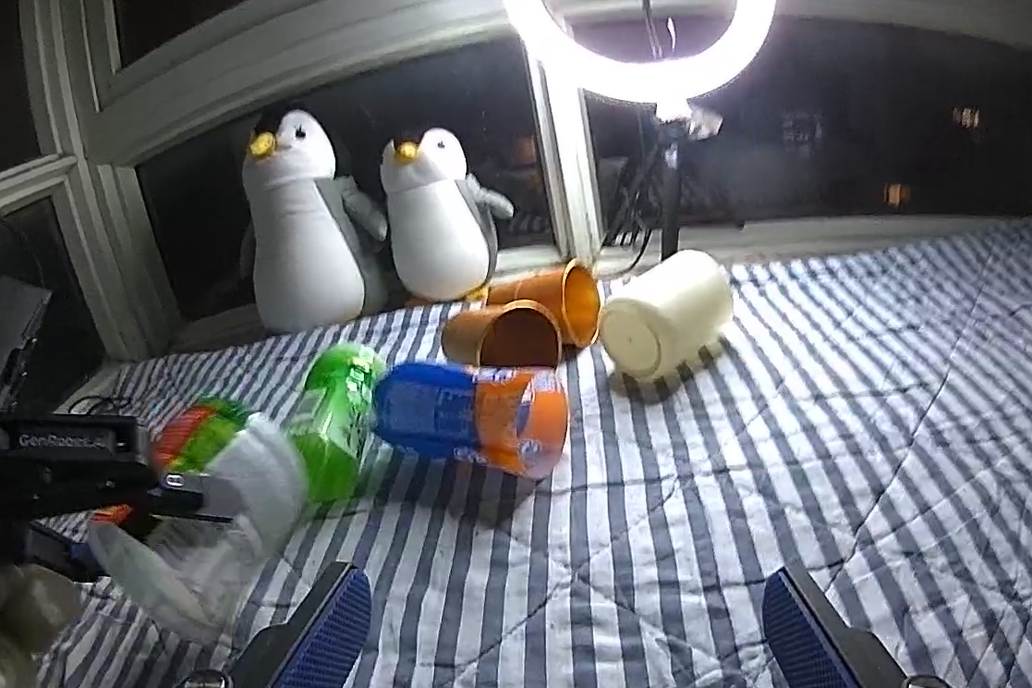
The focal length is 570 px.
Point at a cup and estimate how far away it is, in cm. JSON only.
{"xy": [507, 335], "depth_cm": 43.7}
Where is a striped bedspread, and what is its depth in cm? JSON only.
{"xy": [1021, 456], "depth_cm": 28.8}
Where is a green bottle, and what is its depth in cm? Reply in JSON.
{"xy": [328, 426], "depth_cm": 35.5}
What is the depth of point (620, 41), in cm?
52.4
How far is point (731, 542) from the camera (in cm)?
29.0
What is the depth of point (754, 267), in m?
0.598
